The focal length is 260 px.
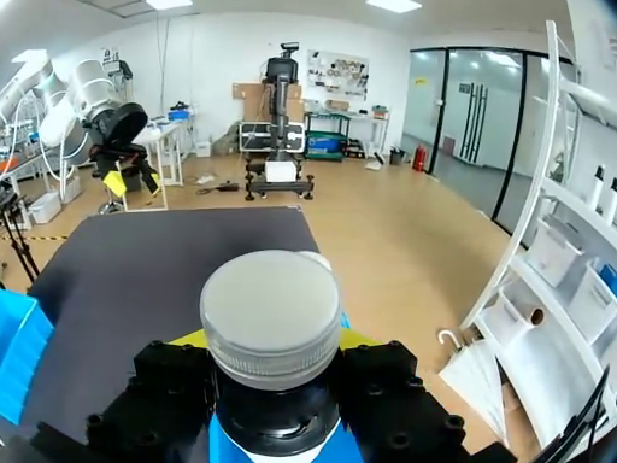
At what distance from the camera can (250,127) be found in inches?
128.41

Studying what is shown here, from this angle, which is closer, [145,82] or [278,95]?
[278,95]

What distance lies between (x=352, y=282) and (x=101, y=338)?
149.0 cm

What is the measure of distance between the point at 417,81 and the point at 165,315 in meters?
5.03

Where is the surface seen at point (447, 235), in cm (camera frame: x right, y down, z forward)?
(138.9, 3.8, 227.3)

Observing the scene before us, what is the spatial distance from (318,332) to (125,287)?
47.9 centimetres

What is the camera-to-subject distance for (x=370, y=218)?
7.826ft

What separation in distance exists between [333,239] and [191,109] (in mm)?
2953

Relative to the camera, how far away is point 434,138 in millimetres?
3726

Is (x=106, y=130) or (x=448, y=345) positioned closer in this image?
(x=106, y=130)

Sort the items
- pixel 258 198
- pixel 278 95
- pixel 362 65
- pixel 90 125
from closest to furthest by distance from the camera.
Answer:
pixel 90 125, pixel 278 95, pixel 258 198, pixel 362 65

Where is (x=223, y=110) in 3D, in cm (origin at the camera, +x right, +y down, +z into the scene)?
(-133.9, -197.6, 363.7)

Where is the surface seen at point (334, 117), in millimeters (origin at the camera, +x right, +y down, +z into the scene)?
(448, -1859, 3873)

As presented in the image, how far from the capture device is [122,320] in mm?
327

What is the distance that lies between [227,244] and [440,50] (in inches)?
181.72

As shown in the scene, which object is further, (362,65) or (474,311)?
(362,65)

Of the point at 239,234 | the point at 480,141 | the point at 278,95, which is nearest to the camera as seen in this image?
the point at 239,234

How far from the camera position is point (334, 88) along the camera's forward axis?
153.06 inches

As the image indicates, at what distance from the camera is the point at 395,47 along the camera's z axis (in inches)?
141.35

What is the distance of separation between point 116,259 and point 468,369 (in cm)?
147.3

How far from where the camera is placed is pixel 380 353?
0.09 m

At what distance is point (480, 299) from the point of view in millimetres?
1163

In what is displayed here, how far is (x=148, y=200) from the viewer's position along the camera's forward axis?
7.500 ft
